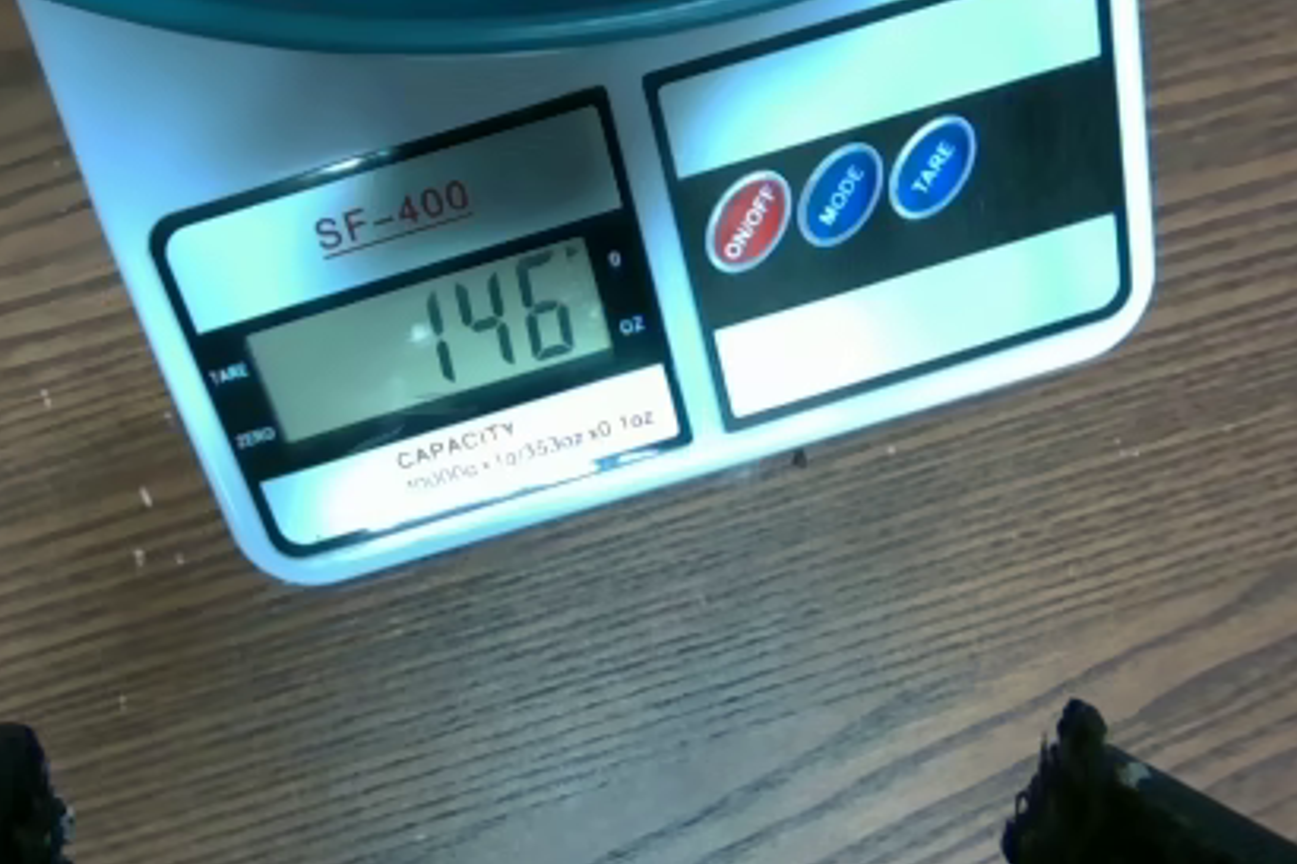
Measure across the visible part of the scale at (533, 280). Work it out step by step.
True size ≈ 15.4 cm
Opposite edges: (134, 295), (1147, 163)
Size in the image = √((1147 − 134)² + (295 − 163)²) = 1022 px
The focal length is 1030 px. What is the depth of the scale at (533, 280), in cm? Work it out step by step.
Depth = focal length × true size ÷ size in the image = 1030 × 15.4 ÷ 1022 = 15.5 cm
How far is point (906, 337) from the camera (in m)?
0.16
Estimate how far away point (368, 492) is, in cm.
16.2
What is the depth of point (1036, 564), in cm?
18.9
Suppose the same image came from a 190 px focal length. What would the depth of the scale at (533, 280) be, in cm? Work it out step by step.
Depth = focal length × true size ÷ size in the image = 190 × 15.4 ÷ 1022 = 2.9 cm
